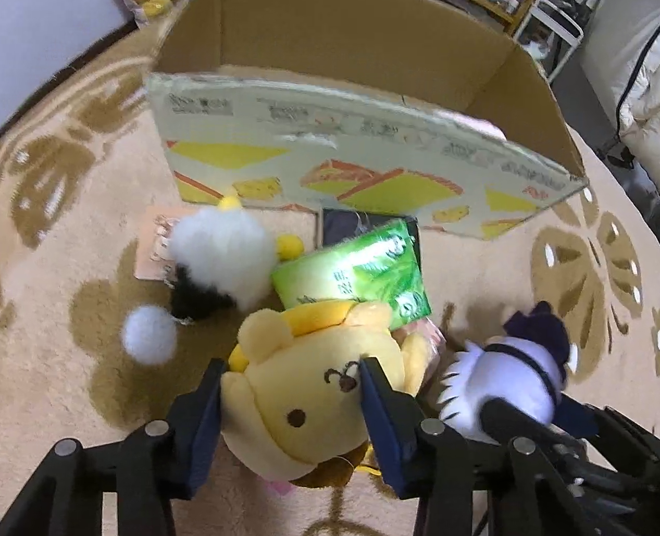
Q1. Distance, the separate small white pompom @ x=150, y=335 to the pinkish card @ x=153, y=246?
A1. 5.5 centimetres

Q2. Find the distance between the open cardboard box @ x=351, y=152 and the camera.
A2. 14.5 centimetres

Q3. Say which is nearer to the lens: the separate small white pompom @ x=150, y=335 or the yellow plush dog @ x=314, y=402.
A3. the yellow plush dog

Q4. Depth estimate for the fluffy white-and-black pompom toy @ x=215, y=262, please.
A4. 14.1 centimetres

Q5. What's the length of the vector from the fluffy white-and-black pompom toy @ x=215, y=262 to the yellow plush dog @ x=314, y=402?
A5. 7.8 centimetres

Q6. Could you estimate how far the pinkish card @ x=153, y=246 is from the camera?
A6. 17.4 centimetres

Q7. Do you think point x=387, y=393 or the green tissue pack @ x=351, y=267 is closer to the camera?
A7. point x=387, y=393

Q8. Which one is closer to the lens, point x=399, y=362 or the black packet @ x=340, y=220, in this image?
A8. point x=399, y=362

